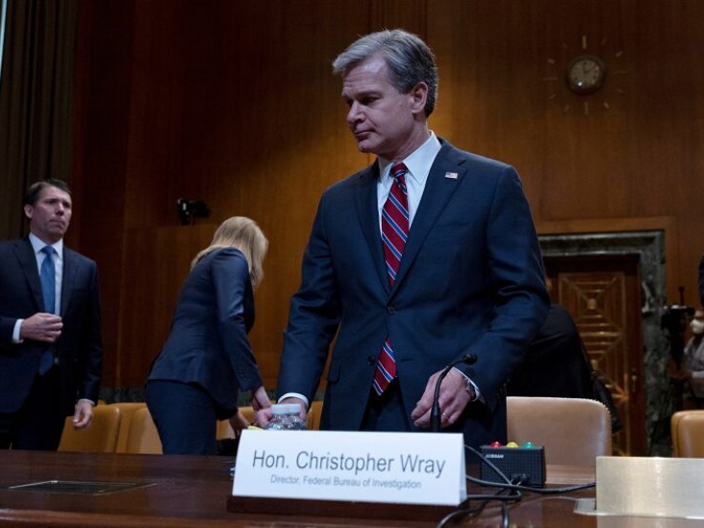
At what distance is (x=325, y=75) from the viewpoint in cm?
878

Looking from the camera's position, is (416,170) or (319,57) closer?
(416,170)

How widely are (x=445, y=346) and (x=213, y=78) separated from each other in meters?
7.73

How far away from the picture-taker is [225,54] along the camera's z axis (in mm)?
9085

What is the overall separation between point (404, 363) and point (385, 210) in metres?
0.38

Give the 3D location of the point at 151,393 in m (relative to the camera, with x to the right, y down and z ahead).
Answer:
(-0.74, 0.48, 3.27)

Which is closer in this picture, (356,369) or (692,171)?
(356,369)

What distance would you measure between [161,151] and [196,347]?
5.83 metres

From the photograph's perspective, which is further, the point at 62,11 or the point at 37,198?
the point at 62,11

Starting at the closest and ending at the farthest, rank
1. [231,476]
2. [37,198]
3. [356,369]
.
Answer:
[231,476]
[356,369]
[37,198]

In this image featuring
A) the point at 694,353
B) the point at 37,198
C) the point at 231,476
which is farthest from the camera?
the point at 694,353

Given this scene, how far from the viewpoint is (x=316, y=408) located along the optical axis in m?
4.75

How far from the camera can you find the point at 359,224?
2002mm

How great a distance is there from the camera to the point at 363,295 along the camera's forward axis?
76.1 inches

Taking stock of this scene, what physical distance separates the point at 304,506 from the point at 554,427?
4.48 feet

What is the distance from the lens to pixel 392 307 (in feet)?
6.15

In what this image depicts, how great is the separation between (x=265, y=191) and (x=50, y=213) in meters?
4.85

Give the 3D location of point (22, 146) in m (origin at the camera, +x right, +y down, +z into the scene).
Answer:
(-2.69, -0.96, 7.20)

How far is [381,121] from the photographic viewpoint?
1.96 m

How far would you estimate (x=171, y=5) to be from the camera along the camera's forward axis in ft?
29.8

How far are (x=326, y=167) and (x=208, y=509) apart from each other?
764 centimetres

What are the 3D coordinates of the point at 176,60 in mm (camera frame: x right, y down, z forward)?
(-1811, -2104, 9100)

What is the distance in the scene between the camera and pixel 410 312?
186 cm
